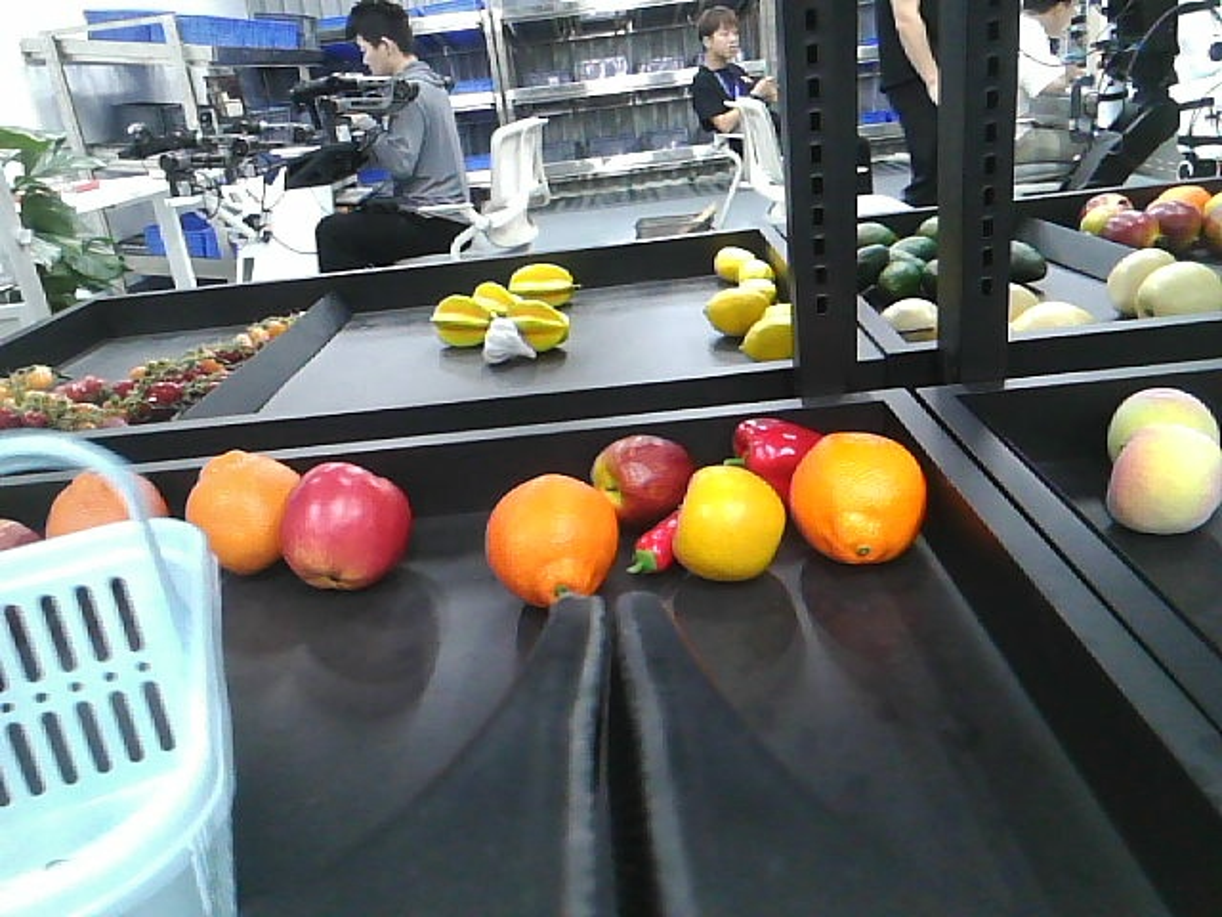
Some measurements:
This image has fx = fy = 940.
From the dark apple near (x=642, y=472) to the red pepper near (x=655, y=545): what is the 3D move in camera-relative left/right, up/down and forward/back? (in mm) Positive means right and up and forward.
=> [9, -51, -38]
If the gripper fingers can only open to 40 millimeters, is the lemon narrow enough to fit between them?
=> No.
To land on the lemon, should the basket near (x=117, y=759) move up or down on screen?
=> up
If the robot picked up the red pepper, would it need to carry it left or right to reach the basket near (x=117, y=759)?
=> left
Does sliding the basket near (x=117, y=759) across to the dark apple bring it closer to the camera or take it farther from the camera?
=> farther
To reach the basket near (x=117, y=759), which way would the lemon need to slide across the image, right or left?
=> left
